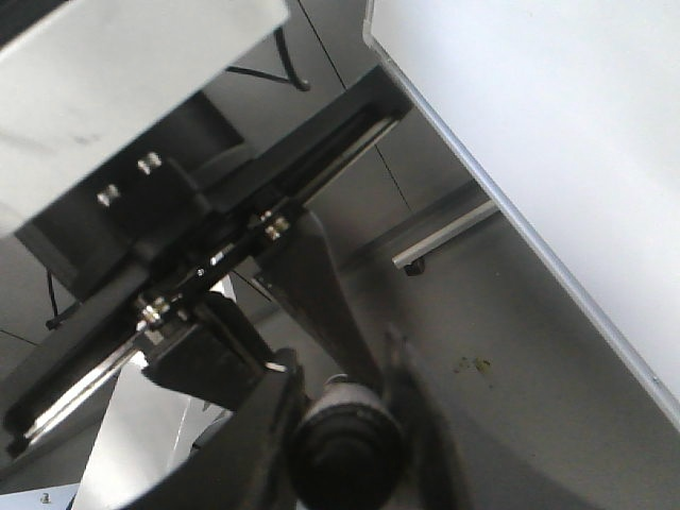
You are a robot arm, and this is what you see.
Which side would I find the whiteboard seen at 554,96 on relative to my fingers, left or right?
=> right
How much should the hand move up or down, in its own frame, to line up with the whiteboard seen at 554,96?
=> up 0.031 m
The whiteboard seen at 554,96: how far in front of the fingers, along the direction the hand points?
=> 0.355 m
